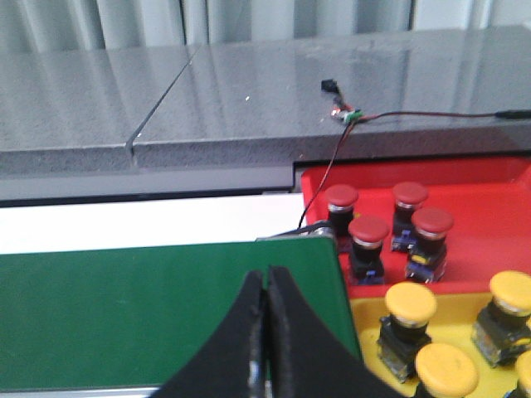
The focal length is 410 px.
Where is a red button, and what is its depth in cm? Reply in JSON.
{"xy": [369, 228], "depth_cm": 39.3}
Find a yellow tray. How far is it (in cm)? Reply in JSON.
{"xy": [450, 325], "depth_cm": 38.5}
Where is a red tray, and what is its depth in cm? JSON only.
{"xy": [485, 191], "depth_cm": 57.2}
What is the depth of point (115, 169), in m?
0.58
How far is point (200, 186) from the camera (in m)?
0.61
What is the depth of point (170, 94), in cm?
73.1
